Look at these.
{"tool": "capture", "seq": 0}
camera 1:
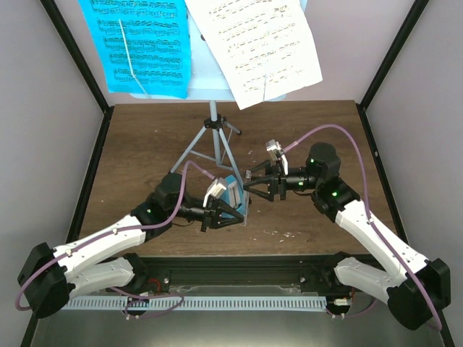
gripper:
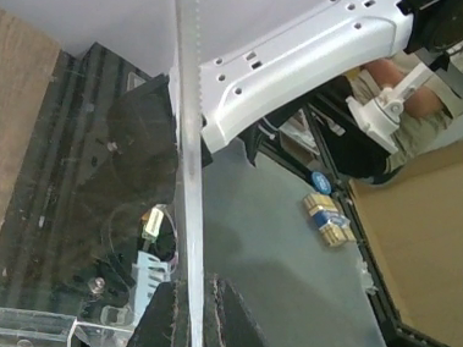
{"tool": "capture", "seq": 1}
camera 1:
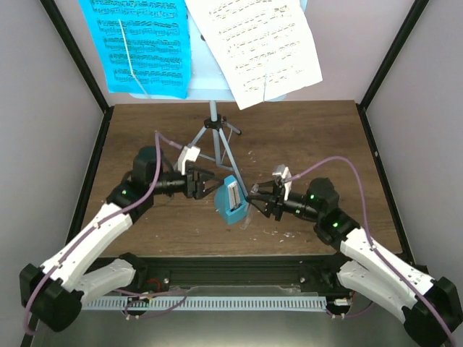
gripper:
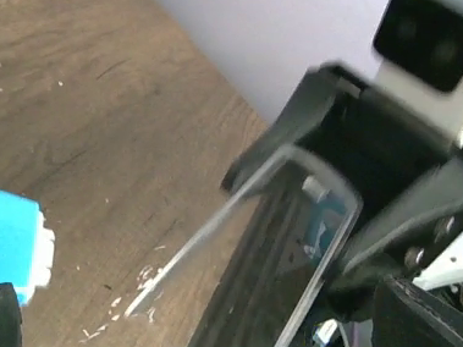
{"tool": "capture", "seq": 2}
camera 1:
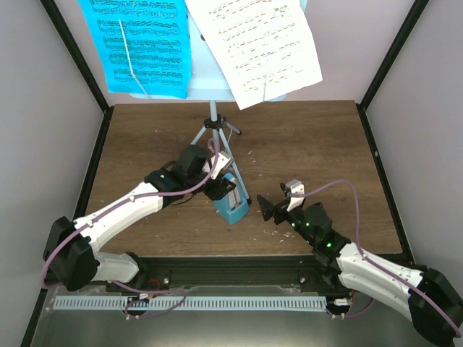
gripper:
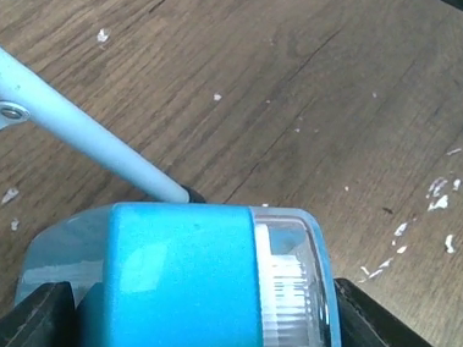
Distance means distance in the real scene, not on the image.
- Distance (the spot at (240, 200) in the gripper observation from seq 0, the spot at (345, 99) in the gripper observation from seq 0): 88.8 cm
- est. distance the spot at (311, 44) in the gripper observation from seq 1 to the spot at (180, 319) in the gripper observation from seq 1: 45.9 cm
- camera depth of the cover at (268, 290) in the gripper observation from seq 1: 18.4 cm
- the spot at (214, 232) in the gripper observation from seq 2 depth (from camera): 8.0 cm
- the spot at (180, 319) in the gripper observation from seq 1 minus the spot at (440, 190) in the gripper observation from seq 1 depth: 24.8 cm
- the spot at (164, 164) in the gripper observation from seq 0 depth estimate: 37.5 cm
